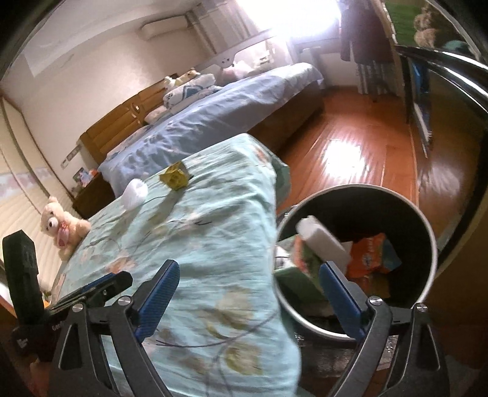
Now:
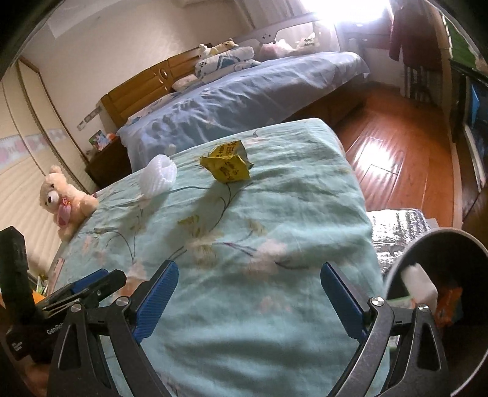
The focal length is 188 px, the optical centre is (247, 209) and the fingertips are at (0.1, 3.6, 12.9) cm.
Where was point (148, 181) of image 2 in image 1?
[128, 199]
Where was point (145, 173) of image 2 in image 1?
[125, 194]
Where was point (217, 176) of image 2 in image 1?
[170, 186]
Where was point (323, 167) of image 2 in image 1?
[233, 166]
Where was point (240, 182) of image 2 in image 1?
[184, 187]
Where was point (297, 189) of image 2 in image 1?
[215, 183]
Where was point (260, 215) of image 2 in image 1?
[192, 203]
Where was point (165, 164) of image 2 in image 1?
[138, 185]
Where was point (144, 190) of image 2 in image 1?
[125, 205]
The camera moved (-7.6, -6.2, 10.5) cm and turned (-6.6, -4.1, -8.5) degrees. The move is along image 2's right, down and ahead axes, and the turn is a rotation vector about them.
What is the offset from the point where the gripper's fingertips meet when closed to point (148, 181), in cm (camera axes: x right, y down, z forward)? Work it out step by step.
In image 1: (128, 199)
Lens distortion: too large to triangulate
Estimated depth ≈ 27.4 cm
Right of the camera ≈ -16.1 cm
Down from the camera ≈ -4.6 cm
Offset = (right, down, depth) - fingertips = (-16.1, -4.6, 27.4) - (0.1, 3.6, 12.9) = (-16.2, -8.2, 14.5) cm
If I closed now, would that point be between the fingertips? no
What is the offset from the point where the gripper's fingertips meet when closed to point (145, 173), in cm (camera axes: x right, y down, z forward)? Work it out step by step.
In image 1: (125, 194)
Lens distortion: too large to triangulate
Estimated depth ≈ 27.9 cm
Right of the camera ≈ -17.1 cm
Down from the camera ≈ -6.0 cm
Offset = (right, down, depth) - fingertips = (-17.1, -6.0, 27.9) - (0.1, 3.6, 12.9) = (-17.2, -9.6, 15.0) cm
If I closed now, would that point be between the fingertips? no
